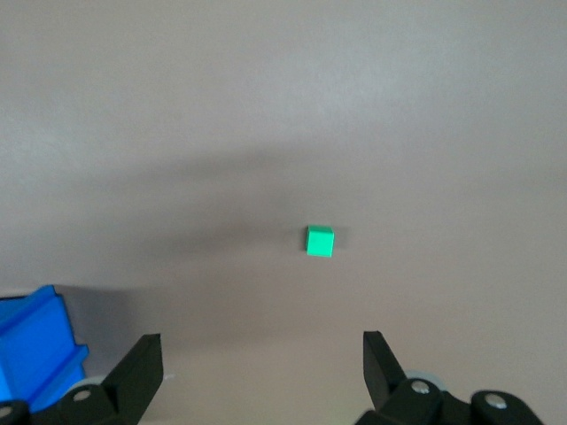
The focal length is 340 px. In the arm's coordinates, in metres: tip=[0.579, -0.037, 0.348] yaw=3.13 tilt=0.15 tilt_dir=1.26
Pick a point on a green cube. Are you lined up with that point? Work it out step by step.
Green cube: at (319, 242)
Going straight down, the gripper lands at: (285, 194)
Gap right in the image ≈ 0.048 m
Gap up in the image ≈ -0.067 m
Image right, in the arm's axes = (cos(yaw), sin(yaw)) = (cos(3.13), sin(3.13)) = (-1.000, 0.012)
Image up, in the arm's axes = (-sin(yaw), cos(yaw)) = (-0.012, -1.000)
Move = gap right × image right + gap up × image up = 0.048 × (-1.000, 0.012) + (-0.067) × (-0.012, -1.000) = (-0.047, 0.068) m
Goal = tip + move = (0.579, -0.037) + (-0.047, 0.068) = (0.532, 0.031) m
Length of the move = √((-0.047)² + 0.068²) = 0.083 m
Lined up (within 0.02 m)? 0.083 ≥ 0.02, so no
